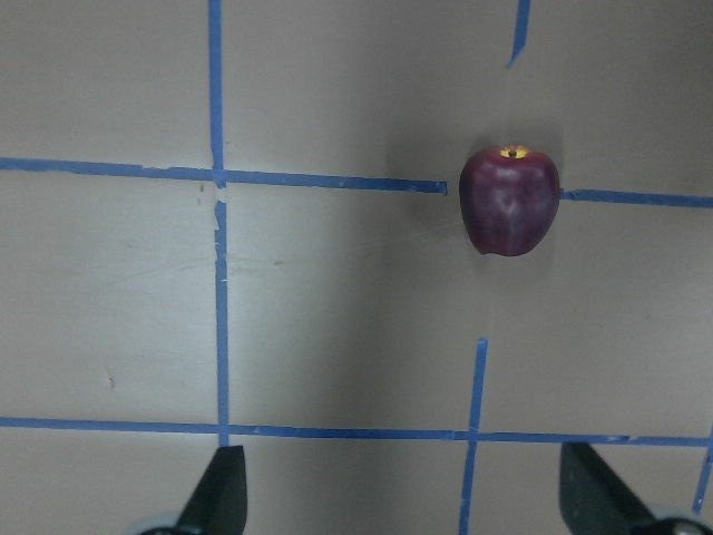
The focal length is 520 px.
Operator: How far is the surface at (324, 372) from the surface at (364, 321)? A rough figure will do.
Robot: 6cm.
Operator: please estimate depth for the surface at (364, 321)
A rough figure will do.
Robot: 47cm.
Operator: I need to know if the surface at (188, 123) is closer than 30cm to the camera. Reply YES or NO.
Robot: NO.
Operator: Find which of the surface at (13, 208) and the surface at (384, 450) lies farther from the camera.
Robot: The surface at (384, 450).
